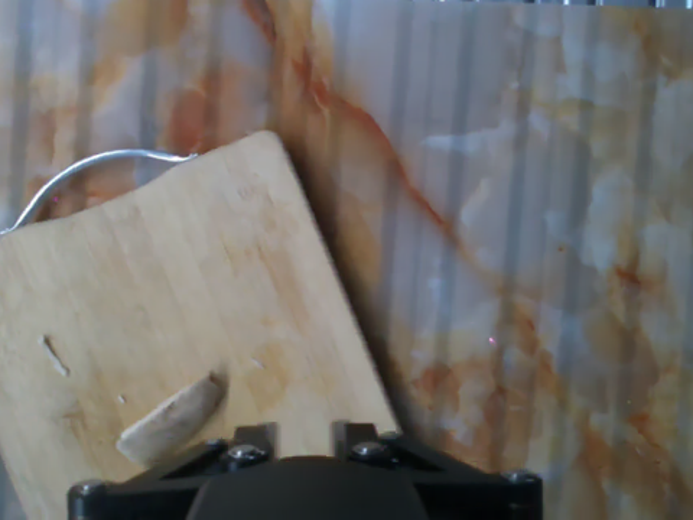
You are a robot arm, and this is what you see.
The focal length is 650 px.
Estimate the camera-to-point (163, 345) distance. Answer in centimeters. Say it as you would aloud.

forty centimetres

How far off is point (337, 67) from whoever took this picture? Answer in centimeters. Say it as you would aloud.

forty-two centimetres

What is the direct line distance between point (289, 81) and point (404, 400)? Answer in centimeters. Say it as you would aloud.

twenty-two centimetres

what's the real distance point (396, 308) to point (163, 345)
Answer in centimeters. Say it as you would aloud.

fifteen centimetres

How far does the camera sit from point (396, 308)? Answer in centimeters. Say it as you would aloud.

forty-three centimetres

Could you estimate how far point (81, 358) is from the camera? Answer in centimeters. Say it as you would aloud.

forty centimetres

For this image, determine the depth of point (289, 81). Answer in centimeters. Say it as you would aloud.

forty-two centimetres

